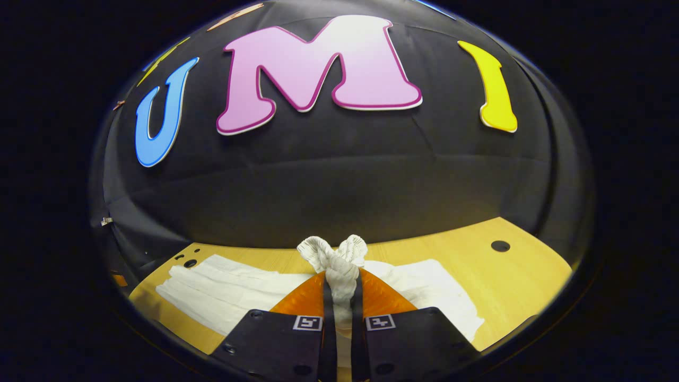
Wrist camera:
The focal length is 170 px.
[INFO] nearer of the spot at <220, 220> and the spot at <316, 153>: The spot at <316, 153>.
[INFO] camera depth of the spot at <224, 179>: 30.3 cm.
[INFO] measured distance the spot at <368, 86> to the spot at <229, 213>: 42.6 cm.
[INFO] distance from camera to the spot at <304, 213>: 35.1 cm.
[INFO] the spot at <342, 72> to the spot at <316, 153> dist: 17.4 cm.
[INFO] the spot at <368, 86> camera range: 23.1 cm.
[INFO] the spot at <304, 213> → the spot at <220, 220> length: 24.0 cm.
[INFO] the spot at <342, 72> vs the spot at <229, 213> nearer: The spot at <342, 72>.
